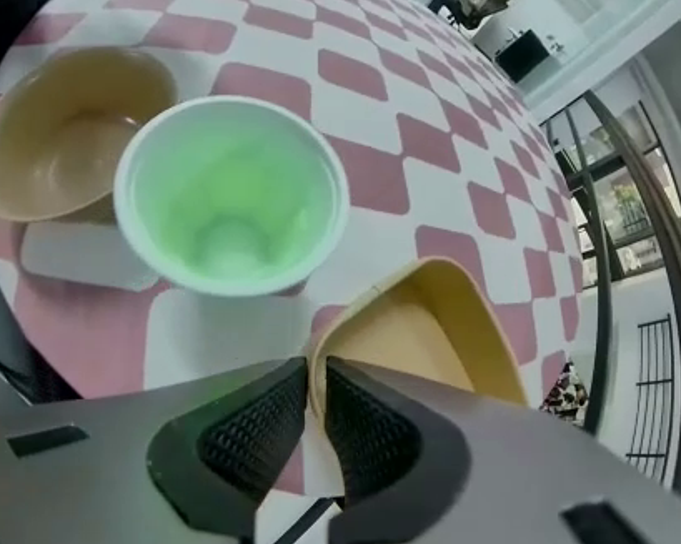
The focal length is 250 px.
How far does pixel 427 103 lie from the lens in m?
0.260

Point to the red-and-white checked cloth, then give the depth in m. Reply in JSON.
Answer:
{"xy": [352, 50], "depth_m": 0.229}

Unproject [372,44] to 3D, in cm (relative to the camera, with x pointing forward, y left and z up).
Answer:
(25.3, -5.0, 30.5)

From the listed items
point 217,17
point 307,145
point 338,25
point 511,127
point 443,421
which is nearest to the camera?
point 443,421

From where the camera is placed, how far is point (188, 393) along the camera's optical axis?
0.073m

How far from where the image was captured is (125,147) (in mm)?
107

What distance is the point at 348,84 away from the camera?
20.9 cm

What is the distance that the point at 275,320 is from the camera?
139 millimetres

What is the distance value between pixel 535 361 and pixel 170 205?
0.345m

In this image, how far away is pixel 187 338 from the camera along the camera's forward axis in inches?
4.61

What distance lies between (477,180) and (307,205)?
24.7cm

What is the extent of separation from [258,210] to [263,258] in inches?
1.10

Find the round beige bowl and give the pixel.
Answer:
(59, 133)

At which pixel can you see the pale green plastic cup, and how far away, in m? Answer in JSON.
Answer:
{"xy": [227, 197], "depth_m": 0.117}

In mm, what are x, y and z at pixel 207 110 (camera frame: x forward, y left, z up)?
(69, 47, 56)

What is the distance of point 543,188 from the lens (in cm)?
36.1

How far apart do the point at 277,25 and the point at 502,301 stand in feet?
1.252

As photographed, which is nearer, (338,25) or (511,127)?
(338,25)

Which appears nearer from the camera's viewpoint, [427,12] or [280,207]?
[280,207]

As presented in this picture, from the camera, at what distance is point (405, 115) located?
23.3cm
